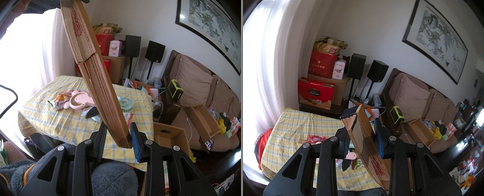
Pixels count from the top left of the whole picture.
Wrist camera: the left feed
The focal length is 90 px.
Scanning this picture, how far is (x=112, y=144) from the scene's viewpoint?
24.2 cm

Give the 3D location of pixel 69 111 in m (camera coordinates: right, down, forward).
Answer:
(-0.182, 0.043, 0.310)

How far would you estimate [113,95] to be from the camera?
0.088 m

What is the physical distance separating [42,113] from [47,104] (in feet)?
0.167

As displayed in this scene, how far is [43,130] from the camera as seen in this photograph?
0.225 m

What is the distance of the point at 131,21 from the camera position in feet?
2.691

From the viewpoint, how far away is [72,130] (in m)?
0.252

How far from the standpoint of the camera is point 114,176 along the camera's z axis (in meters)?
0.153

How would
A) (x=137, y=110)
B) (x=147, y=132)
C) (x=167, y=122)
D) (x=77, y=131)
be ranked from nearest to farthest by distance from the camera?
1. (x=77, y=131)
2. (x=147, y=132)
3. (x=137, y=110)
4. (x=167, y=122)

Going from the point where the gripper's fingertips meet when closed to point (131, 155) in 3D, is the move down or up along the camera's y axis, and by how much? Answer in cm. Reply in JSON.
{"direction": "down", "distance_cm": 11.4}

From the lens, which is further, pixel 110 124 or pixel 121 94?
pixel 121 94

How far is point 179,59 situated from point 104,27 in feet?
2.750

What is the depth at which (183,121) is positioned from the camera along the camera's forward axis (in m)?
0.617

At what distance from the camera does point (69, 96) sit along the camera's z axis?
1.229 ft

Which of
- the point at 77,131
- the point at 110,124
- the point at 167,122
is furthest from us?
the point at 167,122

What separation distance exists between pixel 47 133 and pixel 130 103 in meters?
0.334

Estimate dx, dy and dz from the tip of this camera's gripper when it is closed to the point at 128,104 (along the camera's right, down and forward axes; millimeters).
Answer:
(38, -21, 236)

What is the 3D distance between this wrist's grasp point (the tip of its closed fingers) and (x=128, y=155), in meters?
0.146

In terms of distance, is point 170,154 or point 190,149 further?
point 190,149

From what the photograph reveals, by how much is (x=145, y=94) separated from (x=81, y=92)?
33.4 centimetres

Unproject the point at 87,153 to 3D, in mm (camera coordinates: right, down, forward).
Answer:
(-25, 44, 64)

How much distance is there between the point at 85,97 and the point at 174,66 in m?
1.017

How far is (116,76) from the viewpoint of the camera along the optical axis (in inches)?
34.75

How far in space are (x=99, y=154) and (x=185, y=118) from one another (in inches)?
33.14

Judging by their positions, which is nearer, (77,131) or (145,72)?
(77,131)

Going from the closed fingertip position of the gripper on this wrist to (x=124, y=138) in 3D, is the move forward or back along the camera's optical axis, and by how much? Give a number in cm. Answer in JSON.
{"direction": "back", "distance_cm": 2.4}

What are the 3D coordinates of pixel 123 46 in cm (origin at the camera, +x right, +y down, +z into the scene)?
(5.9, -57.1, 87.5)
